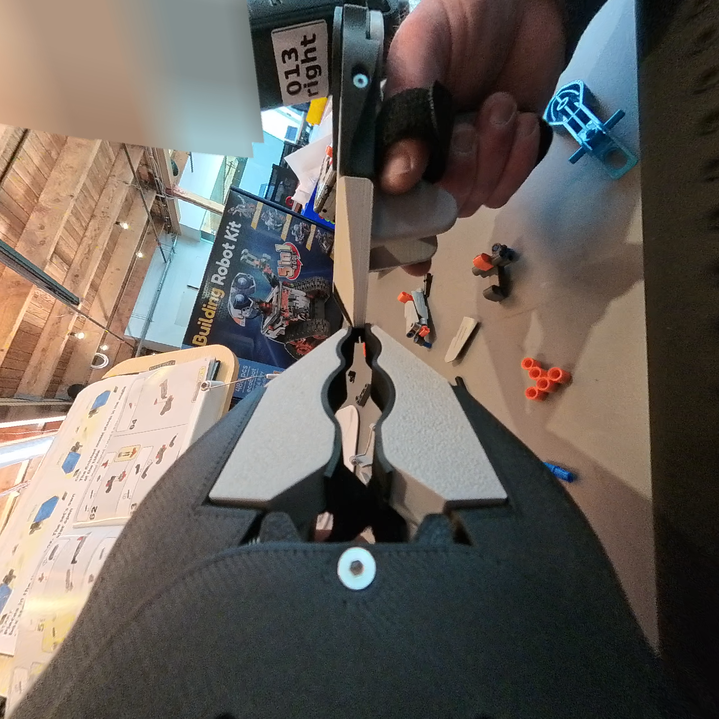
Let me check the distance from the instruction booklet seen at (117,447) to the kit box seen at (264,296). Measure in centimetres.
My estimate is 27.3 cm.
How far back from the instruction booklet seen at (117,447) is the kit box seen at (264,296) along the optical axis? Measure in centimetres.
I'd say 12.7 cm.
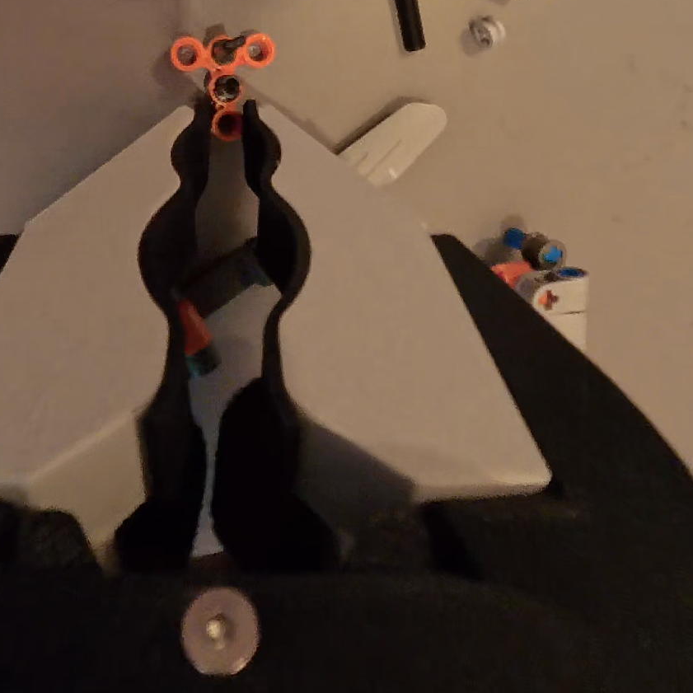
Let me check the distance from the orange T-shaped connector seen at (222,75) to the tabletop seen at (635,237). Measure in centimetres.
My estimate is 12.1 cm.
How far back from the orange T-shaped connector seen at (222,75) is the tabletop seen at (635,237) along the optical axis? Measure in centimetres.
I'd say 5.8 cm.
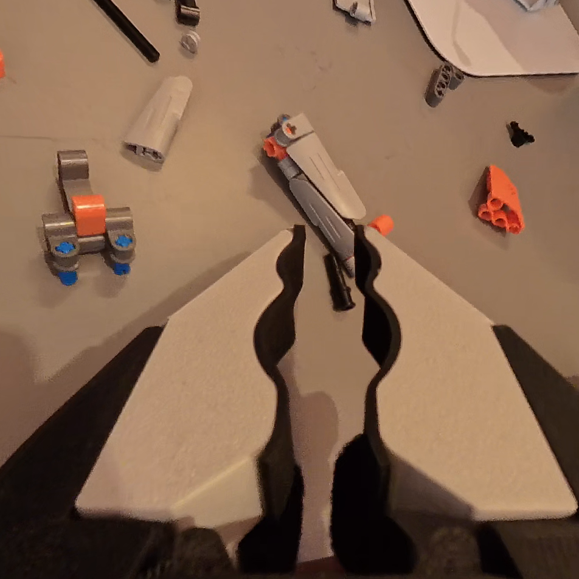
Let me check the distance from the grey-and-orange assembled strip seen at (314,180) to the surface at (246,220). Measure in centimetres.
My estimate is 3.1 cm.
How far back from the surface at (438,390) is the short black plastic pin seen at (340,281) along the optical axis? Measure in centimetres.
I'd say 11.3 cm.
